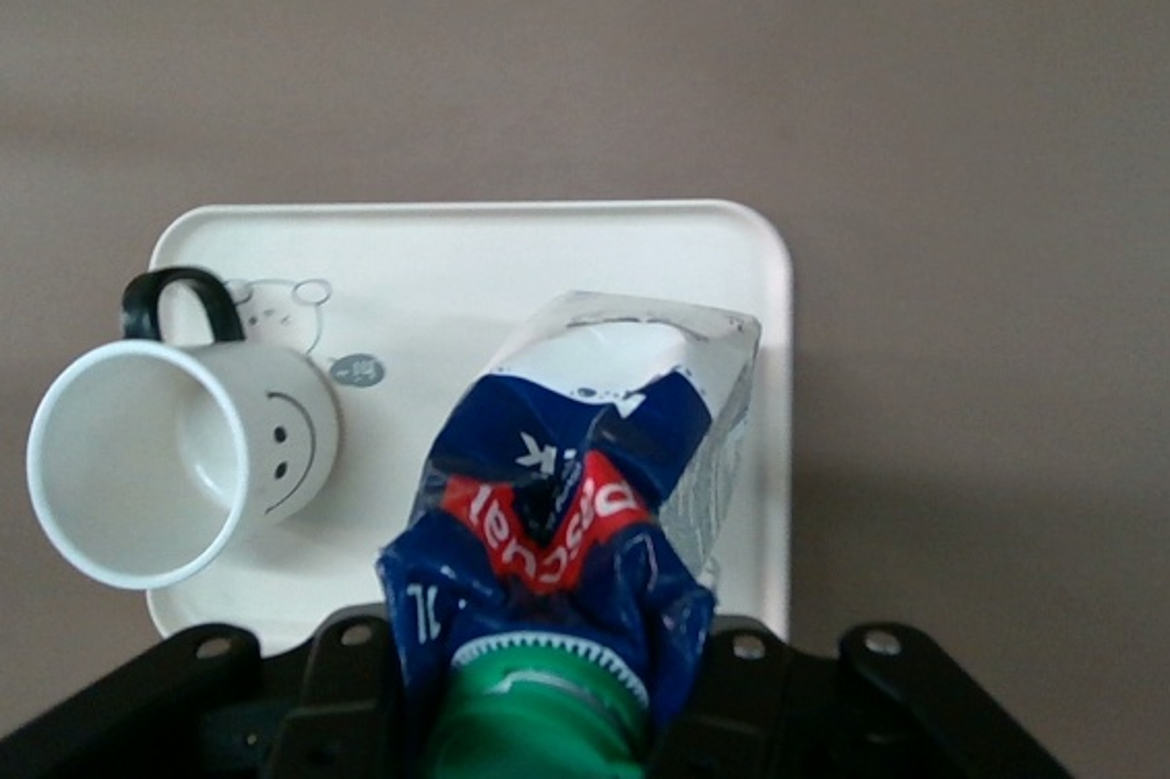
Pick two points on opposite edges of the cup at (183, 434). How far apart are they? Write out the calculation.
Actual size ≈ 8.8 cm
Edge pixels: (183, 348), (183, 579)
Apparent size = 579 − 348 = 231 px
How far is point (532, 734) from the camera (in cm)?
9.6
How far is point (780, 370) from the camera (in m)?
0.352
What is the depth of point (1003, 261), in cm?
34.6
